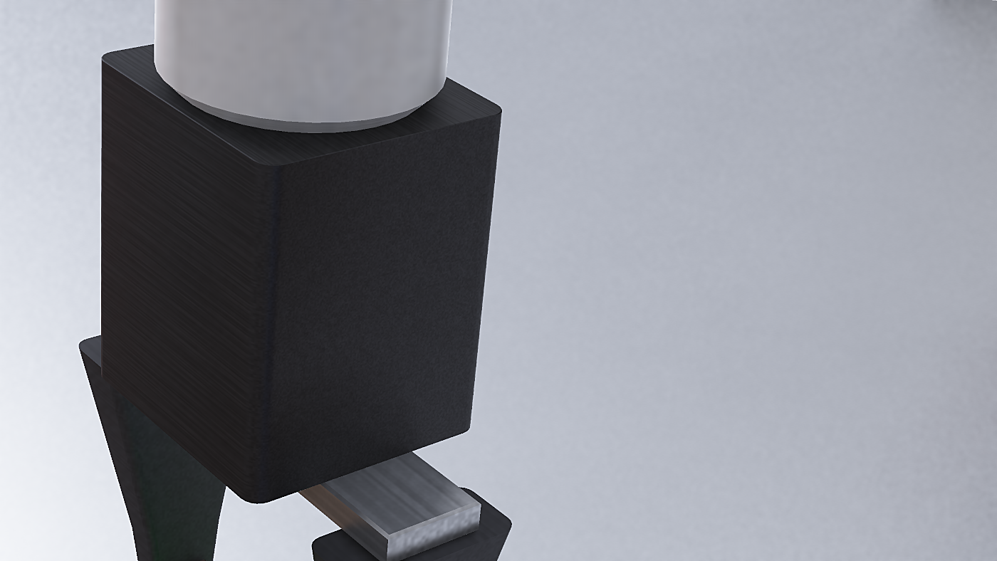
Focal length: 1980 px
Which one is more in the foreground, the point at (89, 333) or the point at (400, 343)?
A: the point at (89, 333)
B: the point at (400, 343)
B

What distance separates the point at (376, 107) from the camera?
A: 0.21 m
B: 0.30 m
C: 0.42 m
B

Checking: how far is the point at (243, 448) from the point at (89, 333)?
A: 0.48 m
B: 1.03 m
C: 0.22 m
A

what depth is the point at (172, 355) at
A: 0.32 m
B: 0.17 m
A

Is the point at (243, 448) nearer than 0.65 m to the camera or not?
A: No
B: Yes
B

Looking at this photo, what's the depth of the point at (210, 74)?
A: 0.15 m
B: 0.29 m
B

Depth of the point at (250, 94) from the viewer?
A: 0.16 m
B: 1.01 m
C: 0.54 m
D: 0.29 m
D

